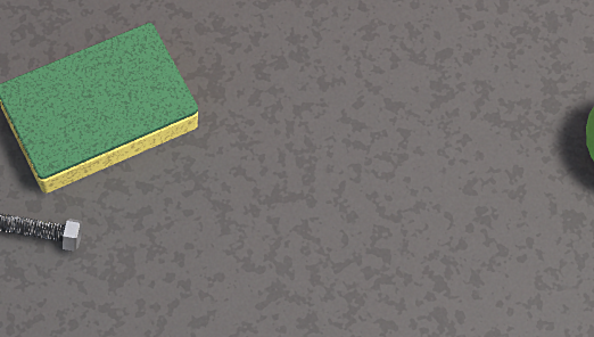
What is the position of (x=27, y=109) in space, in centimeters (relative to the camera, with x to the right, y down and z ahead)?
(-17.6, -3.8, 91.4)

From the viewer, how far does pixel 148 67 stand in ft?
3.06

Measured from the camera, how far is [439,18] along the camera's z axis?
99.8cm

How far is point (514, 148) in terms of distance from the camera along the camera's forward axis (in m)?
0.96

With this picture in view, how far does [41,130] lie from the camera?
0.91 m

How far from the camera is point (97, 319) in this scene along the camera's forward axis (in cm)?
88.8

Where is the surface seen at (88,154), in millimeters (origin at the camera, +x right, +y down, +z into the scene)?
(-135, -9, 904)

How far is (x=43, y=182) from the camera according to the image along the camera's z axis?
35.60 inches

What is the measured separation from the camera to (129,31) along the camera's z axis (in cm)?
94.3

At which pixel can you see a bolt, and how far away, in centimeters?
[40,229], 89.7 centimeters

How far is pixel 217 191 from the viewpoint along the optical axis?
0.93 metres

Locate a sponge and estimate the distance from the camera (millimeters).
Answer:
(98, 107), 918 millimeters
